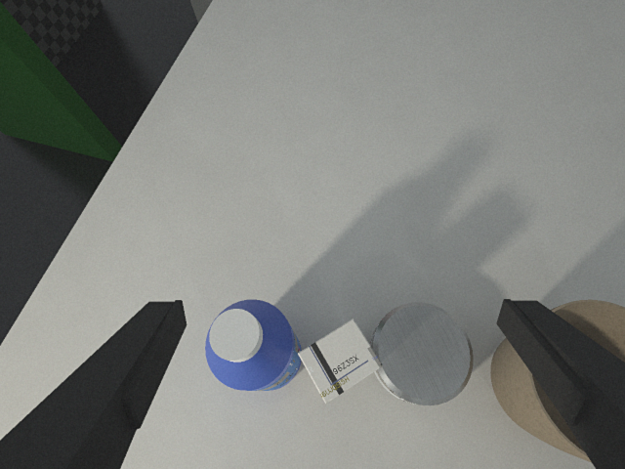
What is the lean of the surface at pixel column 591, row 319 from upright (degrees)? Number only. 5
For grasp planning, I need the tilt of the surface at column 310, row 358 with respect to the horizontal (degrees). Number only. 0
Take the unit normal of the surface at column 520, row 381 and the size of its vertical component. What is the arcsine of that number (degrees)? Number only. 2
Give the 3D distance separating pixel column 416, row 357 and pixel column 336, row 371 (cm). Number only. 10
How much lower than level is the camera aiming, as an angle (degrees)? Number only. 66
